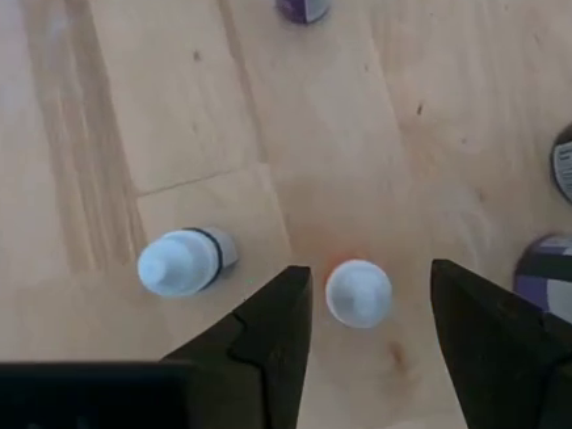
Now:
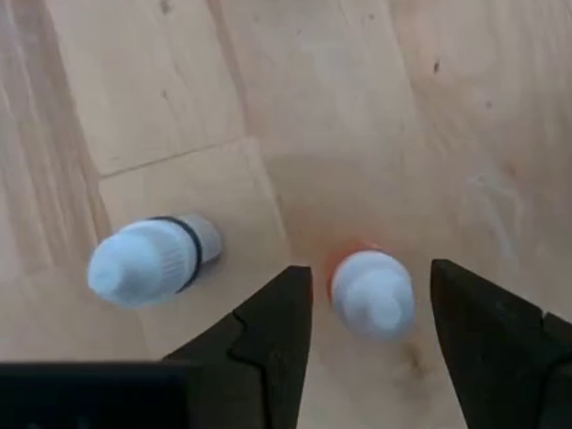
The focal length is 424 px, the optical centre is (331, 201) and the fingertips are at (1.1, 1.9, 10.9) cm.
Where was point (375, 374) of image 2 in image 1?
[362, 369]
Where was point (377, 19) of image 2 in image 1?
[371, 70]
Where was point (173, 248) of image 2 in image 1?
[202, 252]
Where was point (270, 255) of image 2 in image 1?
[277, 262]
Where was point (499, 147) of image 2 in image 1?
[471, 176]
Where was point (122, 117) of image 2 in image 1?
[158, 146]
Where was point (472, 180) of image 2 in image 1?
[448, 203]
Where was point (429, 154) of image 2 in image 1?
[413, 180]
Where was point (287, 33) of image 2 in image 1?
[297, 80]
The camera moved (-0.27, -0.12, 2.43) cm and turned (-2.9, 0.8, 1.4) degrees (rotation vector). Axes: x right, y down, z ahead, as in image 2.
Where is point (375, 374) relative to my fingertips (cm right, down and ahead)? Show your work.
In image 1: (362, 369)
Lens distortion: small
Corrected for the turn = (362, 369) rotated by (2.9, -0.8, -1.4) degrees = (359, 344)
Disparity in y = 344 - 374 = -30 px
Pixels from centre = 344 - 201 = 143 px
Depth = (focal length * move down - pixels from centre * move ahead) / disparity = (424 * (-0.12) - 143 * 2.43) / (-30) = (-50.88 - 347.49) / (-30) = -398.37 / (-30) = 13.3 cm
Right of the camera = (x - centre x) * depth / focal length = (375 - 331) * 13.3 / 424 = 1.4 cm
Down from the camera = (y - centre y) * depth / focal length = (374 - 201) * 13.3 / 424 = 5.4 cm
From the fingertips = (right, down, depth) - fingertips = (1.4, 5.4, 13.3) - (1.1, 1.9, 10.9) = (0.3, 3.5, 2.4) cm
If I closed now, would that point be between the fingertips? no
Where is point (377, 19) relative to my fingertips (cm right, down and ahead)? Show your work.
In image 1: (371, 70)
Lens distortion: small
Corrected for the turn = (371, 70) rotated by (2.9, -0.8, -1.4) degrees = (362, 45)
Disparity in y = 45 - 19 = 26 px
Pixels from centre = 45 - 201 = -156 px
Depth = (focal length * move down - pixels from centre * move ahead) / disparity = (424 * (-0.12) - (-156) * 2.43) / 26 = (-50.88 - (-379.08)) / 26 = 328.2 / 26 = 12.6 cm
Right of the camera = (x - centre x) * depth / focal length = (377 - 331) * 12.6 / 424 = 1.4 cm
Down from the camera = (y - centre y) * depth / focal length = (19 - 201) * 12.6 / 424 = -5.4 cm
From the fingertips = (right, down, depth) - fingertips = (1.4, -5.4, 12.6) - (1.1, 1.9, 10.9) = (0.3, -7.3, 1.7) cm
If I closed now, would that point be between the fingertips? no
